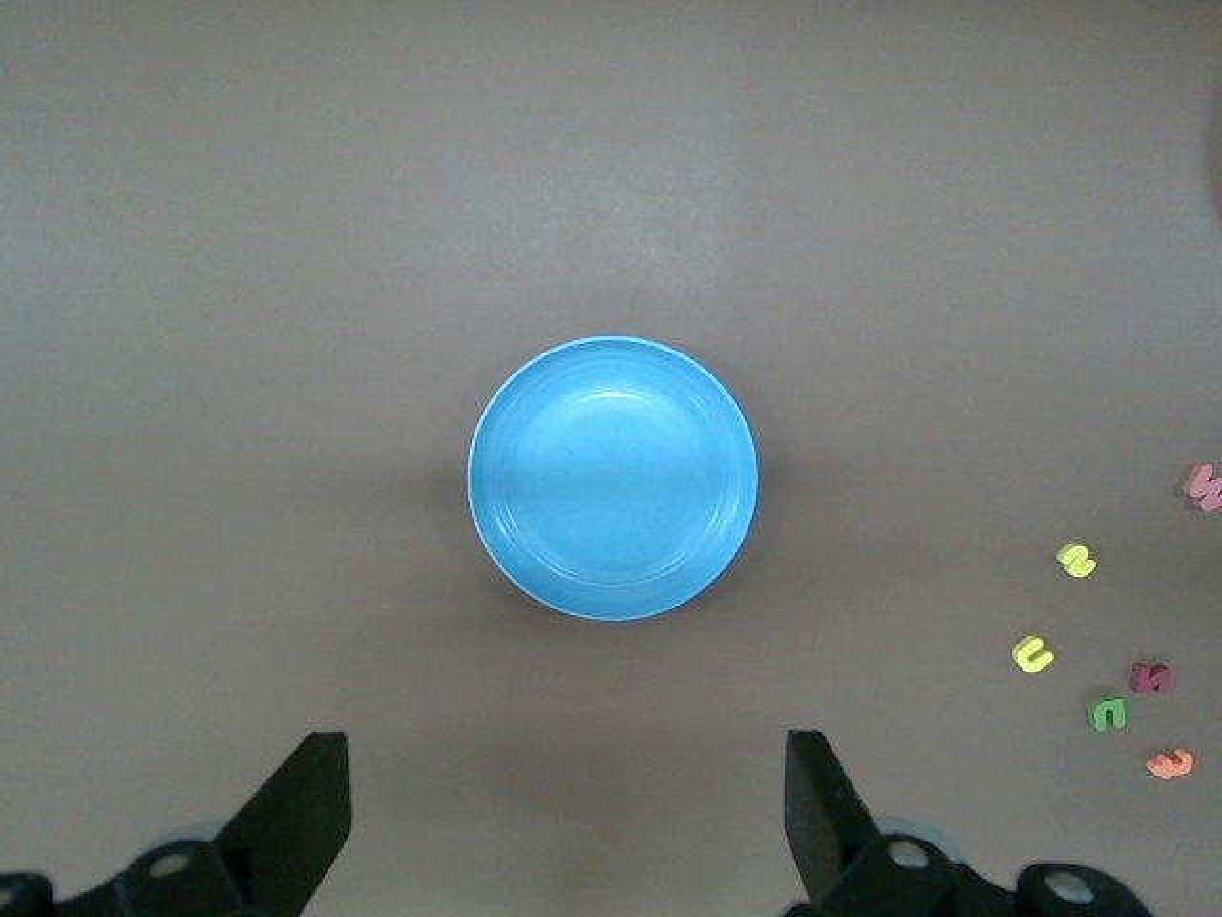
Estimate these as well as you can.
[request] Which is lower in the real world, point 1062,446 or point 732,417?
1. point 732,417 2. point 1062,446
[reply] 2.
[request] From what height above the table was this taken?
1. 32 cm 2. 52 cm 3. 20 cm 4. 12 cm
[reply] 2.
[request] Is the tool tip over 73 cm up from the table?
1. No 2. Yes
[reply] 1.
